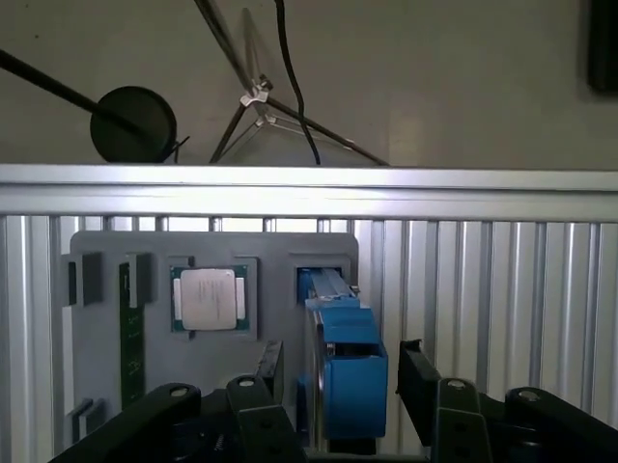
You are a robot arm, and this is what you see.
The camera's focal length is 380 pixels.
How far from the camera would you say the green memory stick at (126, 328) is?
A) 4.8 inches
B) 41.9 inches
C) 9.9 inches
D) 20.4 inches
C
Is the spot at pixel (58, 351) nearer to the camera than the spot at pixel (60, 127), or the other way round?
A) the spot at pixel (60, 127)
B) the spot at pixel (58, 351)
B
30 inches: is the spot at pixel (22, 115) farther than that from the camera?
A) No
B) Yes
B
what depth is the spot at pixel (561, 150) at
A) 81.0 inches
B) 43.3 inches
B
Estimate the distance that separates the spot at pixel (63, 417) and the green memory stick at (126, 328).
A) 6.7 inches
B) 2.5 inches
C) 4.1 inches
C
If I'm looking through this camera, how far away is the spot at pixel (243, 330)?
A) 2.8 inches
B) 5.4 inches
C) 10.4 inches
C
How far from the camera would you say the spot at pixel (286, 309) is?
A) 4.9 inches
B) 1.1 inches
C) 2.3 inches
D) 10.7 inches
D
